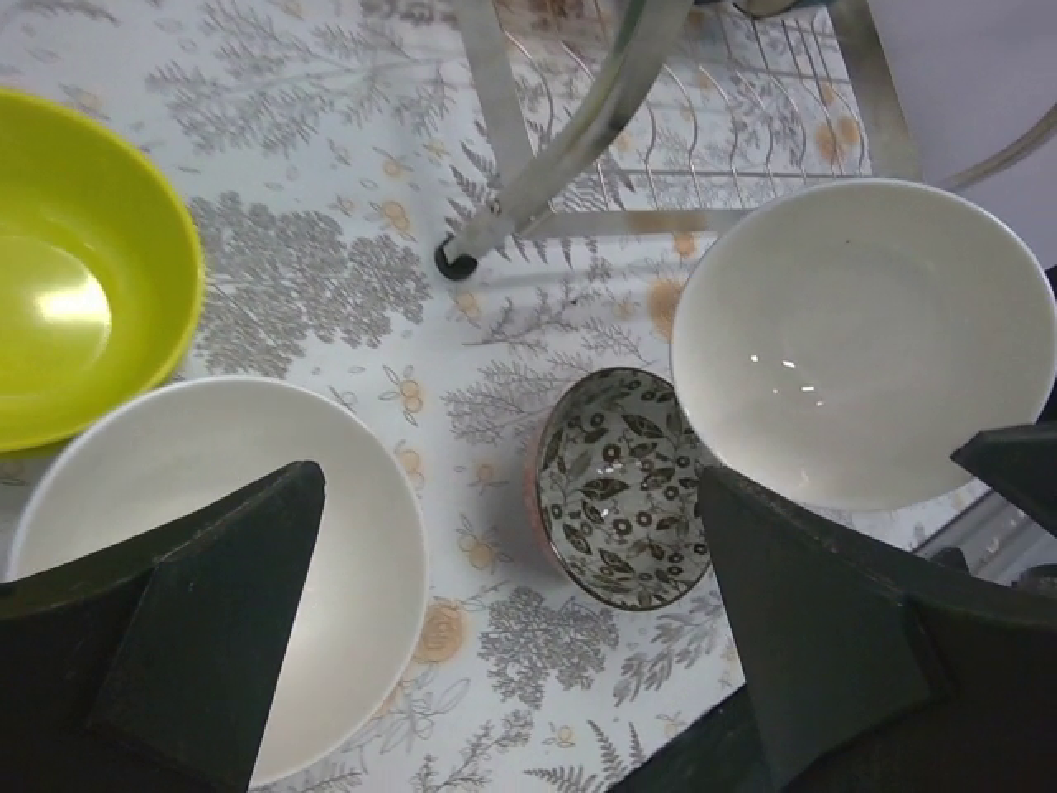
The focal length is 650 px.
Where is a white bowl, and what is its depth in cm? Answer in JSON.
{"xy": [867, 322], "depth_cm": 24.1}
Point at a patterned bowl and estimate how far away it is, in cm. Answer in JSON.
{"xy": [615, 463], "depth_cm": 36.4}
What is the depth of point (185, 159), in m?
0.29
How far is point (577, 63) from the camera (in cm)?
42.9
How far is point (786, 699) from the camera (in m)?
0.10
